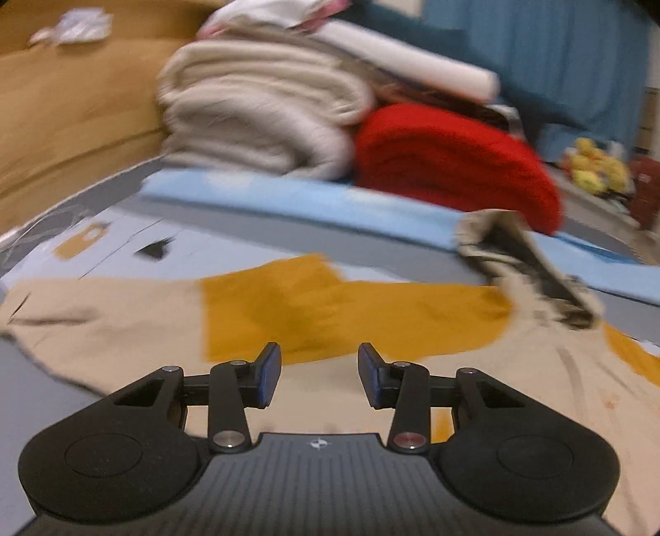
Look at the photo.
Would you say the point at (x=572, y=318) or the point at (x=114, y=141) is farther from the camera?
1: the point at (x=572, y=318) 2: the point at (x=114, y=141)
2: the point at (x=114, y=141)
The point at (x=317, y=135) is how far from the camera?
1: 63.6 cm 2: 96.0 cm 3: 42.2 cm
1: 63.6 cm
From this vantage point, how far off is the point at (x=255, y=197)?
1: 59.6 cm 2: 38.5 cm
1: 59.6 cm
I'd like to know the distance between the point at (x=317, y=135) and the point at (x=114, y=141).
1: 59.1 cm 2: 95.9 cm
1: 59.1 cm
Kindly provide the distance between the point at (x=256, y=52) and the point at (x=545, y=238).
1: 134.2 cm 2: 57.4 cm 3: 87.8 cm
3: 87.8 cm
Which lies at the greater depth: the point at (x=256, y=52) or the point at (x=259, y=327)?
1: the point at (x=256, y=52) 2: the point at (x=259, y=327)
1: the point at (x=256, y=52)
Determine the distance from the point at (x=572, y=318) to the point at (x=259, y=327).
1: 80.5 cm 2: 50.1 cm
2: 50.1 cm
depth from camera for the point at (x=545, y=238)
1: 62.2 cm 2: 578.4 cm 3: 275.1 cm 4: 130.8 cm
1: 62.2 cm
